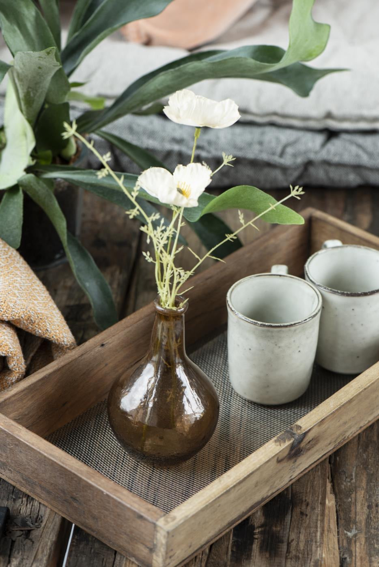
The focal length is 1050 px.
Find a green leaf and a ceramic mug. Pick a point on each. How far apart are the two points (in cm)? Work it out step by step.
Green leaf: at (75, 254), depth ≈ 105.8 cm
Ceramic mug: at (272, 335), depth ≈ 90.2 cm
Gap in the image plane ≈ 20.1 cm
Depth gap = 105.8 - 90.2 = 15.6 cm
Total distance = sqrt(gap in the image plane^2 + depth gap^2) = sqrt(20.1^2 + 15.6^2) = 25.4 cm
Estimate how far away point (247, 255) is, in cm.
105.6
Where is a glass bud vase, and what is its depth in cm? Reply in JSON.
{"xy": [163, 398], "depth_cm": 84.6}
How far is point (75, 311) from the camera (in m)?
1.11
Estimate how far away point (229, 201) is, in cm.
86.1
